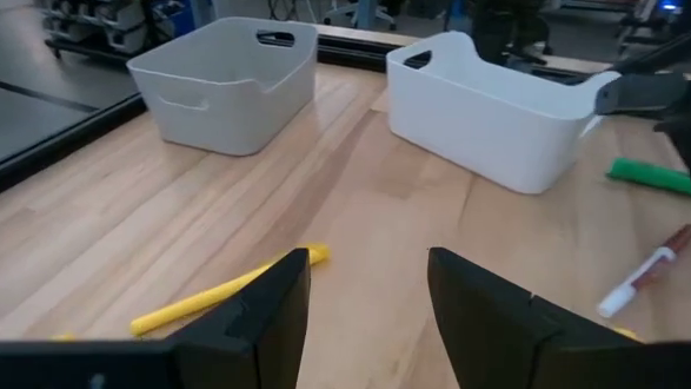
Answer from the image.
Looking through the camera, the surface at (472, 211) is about 33 centimeters away.
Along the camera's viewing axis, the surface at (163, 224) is 31 centimeters out.
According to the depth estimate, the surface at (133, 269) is 27 centimeters from the camera.
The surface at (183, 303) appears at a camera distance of 24 centimeters.
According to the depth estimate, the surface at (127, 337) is 23 centimeters from the camera.
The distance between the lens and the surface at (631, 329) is 24 centimeters.
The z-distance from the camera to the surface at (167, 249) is 29 centimeters.
